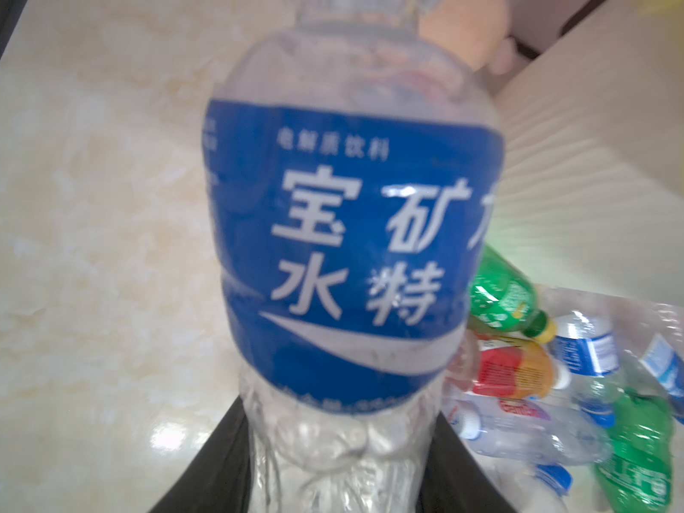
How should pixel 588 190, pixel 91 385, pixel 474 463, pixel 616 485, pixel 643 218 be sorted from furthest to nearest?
pixel 616 485 > pixel 91 385 > pixel 588 190 > pixel 643 218 > pixel 474 463

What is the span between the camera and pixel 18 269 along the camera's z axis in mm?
225

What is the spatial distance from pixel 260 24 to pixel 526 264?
1.149 ft

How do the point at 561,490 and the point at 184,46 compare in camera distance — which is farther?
the point at 561,490

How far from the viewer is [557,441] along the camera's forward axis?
0.31m

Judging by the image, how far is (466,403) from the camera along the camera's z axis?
12.09 inches

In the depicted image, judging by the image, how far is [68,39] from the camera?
23.5 cm

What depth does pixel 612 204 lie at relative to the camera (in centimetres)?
18.9

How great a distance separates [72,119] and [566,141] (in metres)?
0.40

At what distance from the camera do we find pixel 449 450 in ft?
0.24

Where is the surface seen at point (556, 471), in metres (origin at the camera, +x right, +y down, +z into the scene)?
(0.237, 0.222, 0.340)

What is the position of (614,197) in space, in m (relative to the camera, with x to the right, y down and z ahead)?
(0.169, -0.034, 0.185)

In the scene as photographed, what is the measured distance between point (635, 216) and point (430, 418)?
0.19 m

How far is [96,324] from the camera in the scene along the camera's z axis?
241mm

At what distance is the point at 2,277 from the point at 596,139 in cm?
44.8

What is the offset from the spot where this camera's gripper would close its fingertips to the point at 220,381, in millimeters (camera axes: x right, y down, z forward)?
(-109, 62, 173)

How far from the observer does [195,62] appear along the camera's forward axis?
0.867ft

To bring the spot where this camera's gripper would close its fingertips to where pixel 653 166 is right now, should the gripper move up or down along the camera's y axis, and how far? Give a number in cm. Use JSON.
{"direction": "up", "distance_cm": 9.3}

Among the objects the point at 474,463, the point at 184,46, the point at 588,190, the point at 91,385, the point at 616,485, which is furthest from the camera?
the point at 616,485

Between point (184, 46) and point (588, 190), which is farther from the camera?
point (184, 46)

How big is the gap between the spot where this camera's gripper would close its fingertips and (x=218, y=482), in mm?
38

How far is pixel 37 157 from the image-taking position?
0.23 meters

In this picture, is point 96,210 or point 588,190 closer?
point 588,190

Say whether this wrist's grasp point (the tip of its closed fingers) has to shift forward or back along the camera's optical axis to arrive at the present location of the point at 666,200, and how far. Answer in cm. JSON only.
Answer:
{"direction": "forward", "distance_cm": 6.9}

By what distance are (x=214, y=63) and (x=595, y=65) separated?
0.30m

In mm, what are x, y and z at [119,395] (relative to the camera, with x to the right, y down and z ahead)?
(-196, 113, 245)

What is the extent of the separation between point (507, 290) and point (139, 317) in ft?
1.12
